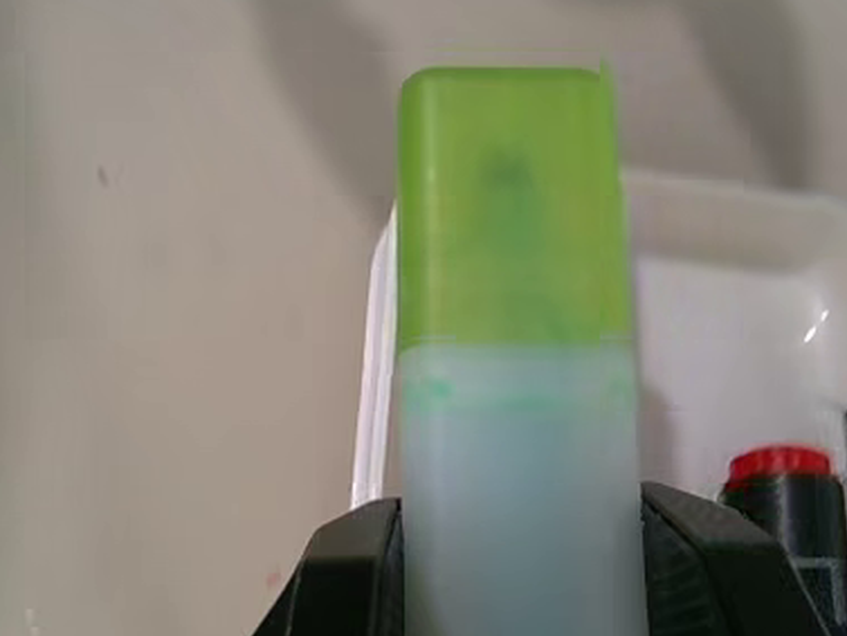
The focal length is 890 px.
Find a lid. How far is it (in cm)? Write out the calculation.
Pixel: (508, 205)
Edges: (398, 207), (621, 207)
Size in the image = 621 - 398 = 223 px
Physical size ≈ 2.5 cm
Distance = focal length · physical size / size in the image = 890 · 2.5 / 223 = 10.0 cm
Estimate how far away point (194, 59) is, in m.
0.168
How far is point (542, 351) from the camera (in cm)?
9.2
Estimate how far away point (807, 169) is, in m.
0.176
